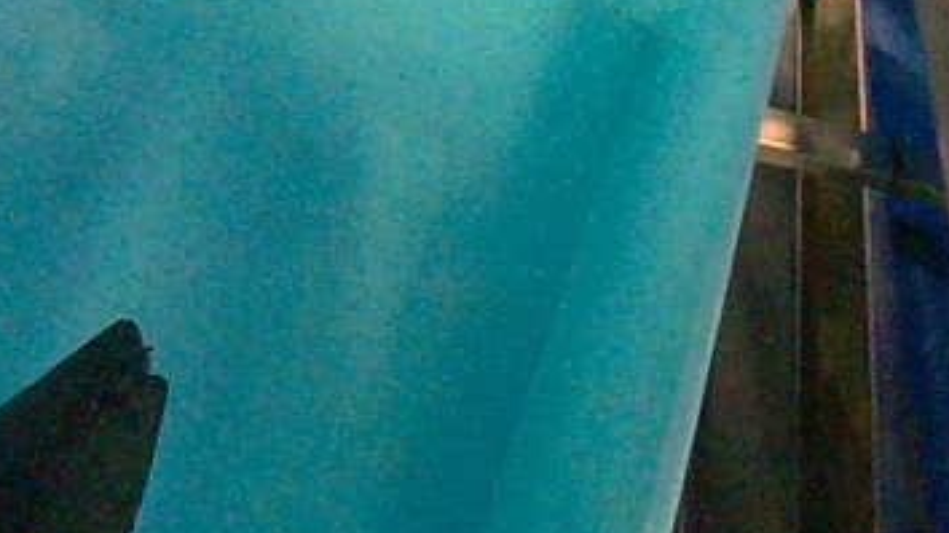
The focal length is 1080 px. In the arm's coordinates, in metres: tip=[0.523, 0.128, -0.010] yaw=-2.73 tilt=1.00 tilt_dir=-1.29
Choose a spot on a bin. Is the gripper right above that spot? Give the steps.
Bin: pixel (167, 44)
Going straight down, the gripper lands at: (408, 518)
Gap right in the picture ~ -0.073 m
Gap up in the picture ~ 0.126 m
Picture right, in the arm's axes = (cos(yaw), sin(yaw)) = (cos(-2.73), sin(-2.73)) = (-0.916, -0.400)
Picture up, in the arm's axes = (-sin(yaw), cos(yaw)) = (0.400, -0.916)
Move = gap right * picture right + gap up * picture up = -0.073 * (-0.916, -0.400) + 0.126 * (0.400, -0.916) = (0.117, -0.086) m
Goal = tip + move = (0.523, 0.128) + (0.117, -0.086) = (0.640, 0.042) m
Length of the move = sqrt(0.117**2 + (-0.086)**2) = 0.145 m
Lined up (within 0.02 m)? 0.145 >= 0.02, so no
